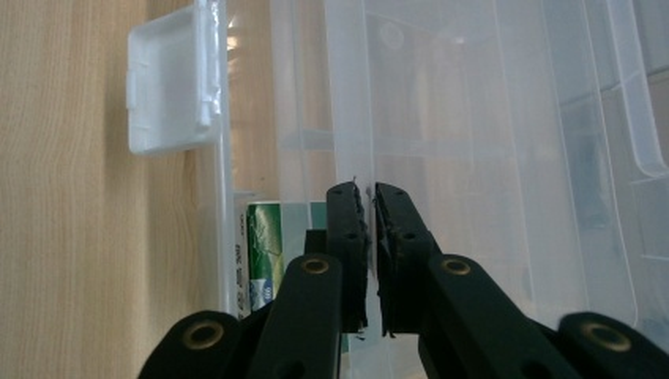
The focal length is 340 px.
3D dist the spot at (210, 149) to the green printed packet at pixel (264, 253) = 5.6 centimeters
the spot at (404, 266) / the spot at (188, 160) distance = 19.4 centimeters
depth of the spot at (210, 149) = 15.1 centimeters
